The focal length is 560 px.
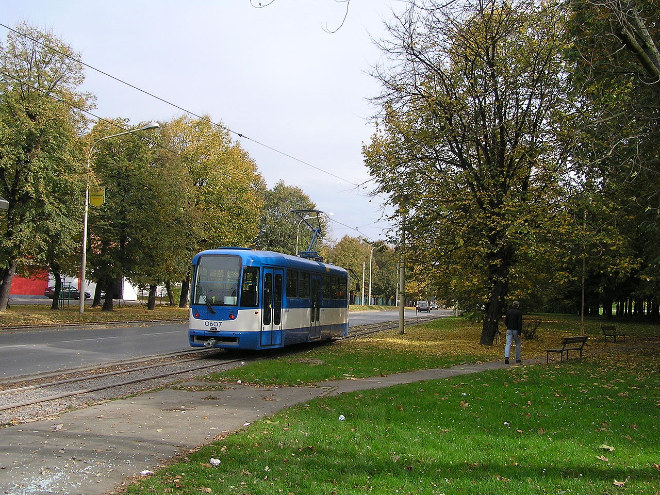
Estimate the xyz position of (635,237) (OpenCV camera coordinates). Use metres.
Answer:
(12.79, -0.40, 23.47)

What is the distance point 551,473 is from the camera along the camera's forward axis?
5523mm

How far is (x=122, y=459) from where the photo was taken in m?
5.82

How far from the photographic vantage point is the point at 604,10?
10.1 m

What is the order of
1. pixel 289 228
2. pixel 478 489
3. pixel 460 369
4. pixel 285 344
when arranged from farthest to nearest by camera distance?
pixel 289 228 → pixel 285 344 → pixel 460 369 → pixel 478 489

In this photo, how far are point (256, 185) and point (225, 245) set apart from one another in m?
14.7

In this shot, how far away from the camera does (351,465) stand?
18.6 ft

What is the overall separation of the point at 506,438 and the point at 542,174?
15215 mm

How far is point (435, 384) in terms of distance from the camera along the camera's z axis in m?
11.1

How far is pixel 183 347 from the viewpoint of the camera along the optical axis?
61.3 ft

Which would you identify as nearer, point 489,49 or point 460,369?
point 460,369

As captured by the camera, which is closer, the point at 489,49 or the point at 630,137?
the point at 630,137

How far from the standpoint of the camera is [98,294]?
41.5m

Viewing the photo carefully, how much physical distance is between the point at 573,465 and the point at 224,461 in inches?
142

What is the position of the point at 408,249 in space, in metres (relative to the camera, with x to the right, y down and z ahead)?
(3.01, 0.09, 21.48)

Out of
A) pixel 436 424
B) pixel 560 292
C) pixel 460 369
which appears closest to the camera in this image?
pixel 436 424

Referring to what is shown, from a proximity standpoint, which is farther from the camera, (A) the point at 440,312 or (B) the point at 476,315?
(A) the point at 440,312

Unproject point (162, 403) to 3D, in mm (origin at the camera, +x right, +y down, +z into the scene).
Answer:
(-2662, 2490, 8922)

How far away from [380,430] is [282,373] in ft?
17.9

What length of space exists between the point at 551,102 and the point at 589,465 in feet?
52.4

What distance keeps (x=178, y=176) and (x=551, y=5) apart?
30.3 metres

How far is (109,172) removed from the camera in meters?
36.5

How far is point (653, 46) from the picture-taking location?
873 cm
